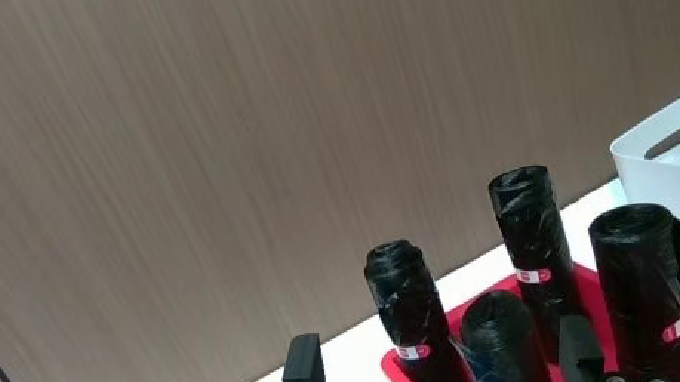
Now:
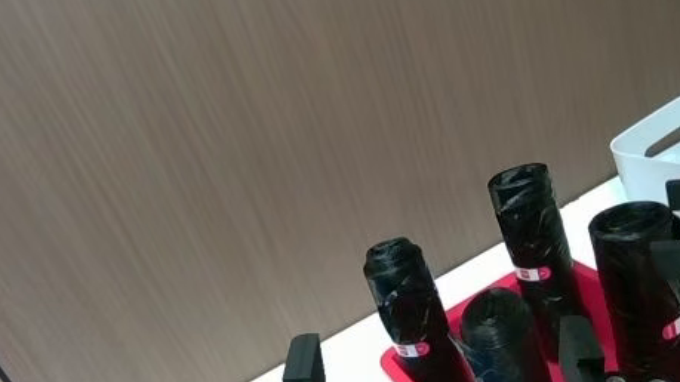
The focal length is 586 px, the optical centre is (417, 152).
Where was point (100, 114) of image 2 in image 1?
[101, 116]
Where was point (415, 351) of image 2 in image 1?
[416, 353]
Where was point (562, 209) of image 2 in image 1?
[562, 211]
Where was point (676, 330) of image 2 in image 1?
[676, 333]
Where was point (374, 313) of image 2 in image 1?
[374, 315]
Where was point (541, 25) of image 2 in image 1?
[541, 27]
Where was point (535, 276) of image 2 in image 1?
[535, 278]
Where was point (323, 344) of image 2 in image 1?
[324, 345]
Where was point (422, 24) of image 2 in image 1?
[423, 26]
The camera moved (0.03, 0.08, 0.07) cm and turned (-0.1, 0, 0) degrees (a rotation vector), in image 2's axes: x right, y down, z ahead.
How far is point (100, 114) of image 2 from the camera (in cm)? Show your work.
Match in image 1: (101, 116)
Lens distortion: small
Without the rotation = (101, 116) rotated by (0.1, 0, 0) degrees = (101, 115)
Disparity in x = 101 - 100 = 1 px, too small to triangulate
Depth by eye ~ 47.5 cm
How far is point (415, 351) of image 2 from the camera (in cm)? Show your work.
Match in image 1: (416, 353)
Lens distortion: small
Without the rotation = (416, 353) rotated by (0.1, 0, 0) degrees = (416, 352)
Disparity in x = 416 - 415 = 1 px, too small to triangulate
Depth by eye ~ 39.4 cm
